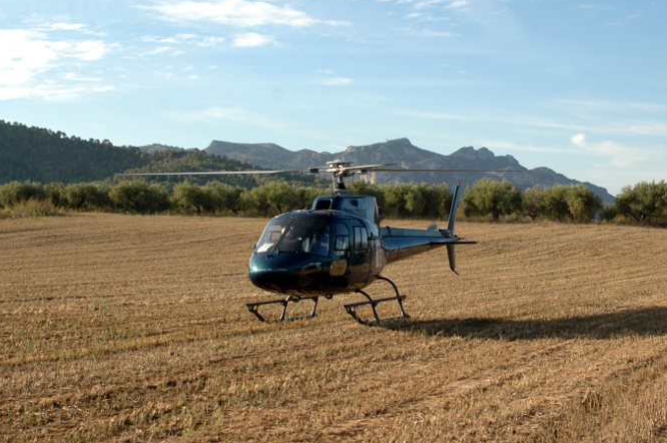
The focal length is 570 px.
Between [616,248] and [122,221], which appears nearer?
[616,248]

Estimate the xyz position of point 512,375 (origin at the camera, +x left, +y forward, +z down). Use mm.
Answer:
(-2545, 8052, 2191)

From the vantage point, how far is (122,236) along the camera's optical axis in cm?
3598

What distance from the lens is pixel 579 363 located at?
8.64 m

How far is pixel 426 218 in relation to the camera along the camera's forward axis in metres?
56.1

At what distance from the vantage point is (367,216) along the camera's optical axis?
41.4ft

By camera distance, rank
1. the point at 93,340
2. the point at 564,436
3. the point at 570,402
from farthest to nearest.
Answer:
the point at 93,340 > the point at 570,402 > the point at 564,436

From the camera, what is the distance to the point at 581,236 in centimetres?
3549

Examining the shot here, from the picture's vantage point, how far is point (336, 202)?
12103 mm

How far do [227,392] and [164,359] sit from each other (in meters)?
1.99

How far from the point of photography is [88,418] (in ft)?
20.7

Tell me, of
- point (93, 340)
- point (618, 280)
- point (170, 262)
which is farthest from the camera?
point (170, 262)

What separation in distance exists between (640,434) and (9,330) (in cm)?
1068

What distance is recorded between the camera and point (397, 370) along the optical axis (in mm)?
8459

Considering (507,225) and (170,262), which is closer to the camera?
(170,262)

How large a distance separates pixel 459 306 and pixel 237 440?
9.49 m

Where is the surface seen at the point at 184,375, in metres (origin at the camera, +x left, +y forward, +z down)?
(2.09, 8.00, 2.16)

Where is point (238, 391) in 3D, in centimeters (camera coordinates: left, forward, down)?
(123, 736, 220)

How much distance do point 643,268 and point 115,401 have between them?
77.4ft

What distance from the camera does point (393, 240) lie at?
44.1 ft

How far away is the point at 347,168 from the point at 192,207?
50.9 meters

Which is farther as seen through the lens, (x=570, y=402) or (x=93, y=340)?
(x=93, y=340)

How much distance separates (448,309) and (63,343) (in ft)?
27.8
